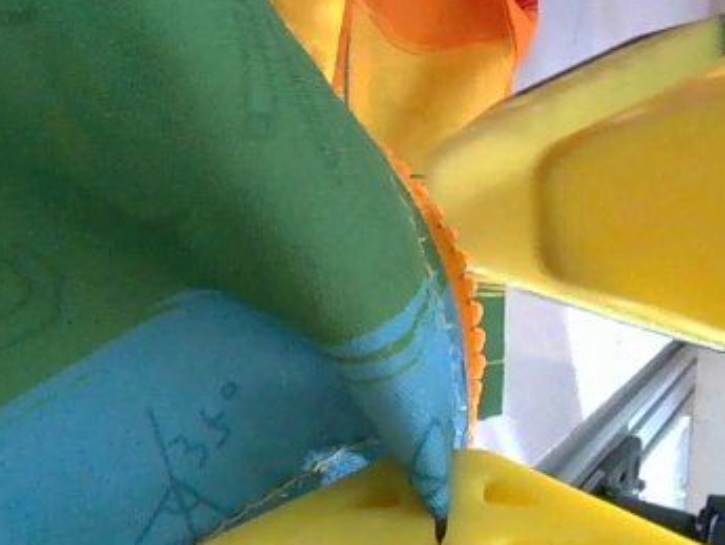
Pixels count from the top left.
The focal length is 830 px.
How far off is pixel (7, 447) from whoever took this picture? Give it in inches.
The distance from the camera to pixel (7, 447) is 3.3 inches.
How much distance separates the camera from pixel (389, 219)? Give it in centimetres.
The z-distance from the camera to pixel (389, 219) is 7.9 centimetres.
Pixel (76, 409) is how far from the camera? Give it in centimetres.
Pixel (76, 409) appears at a camera distance of 8.4 centimetres.
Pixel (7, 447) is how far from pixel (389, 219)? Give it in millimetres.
Going straight from pixel (389, 219) to pixel (7, 447) covers 43 millimetres.
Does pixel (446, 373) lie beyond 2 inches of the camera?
Yes.
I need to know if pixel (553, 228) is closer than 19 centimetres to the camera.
Yes.
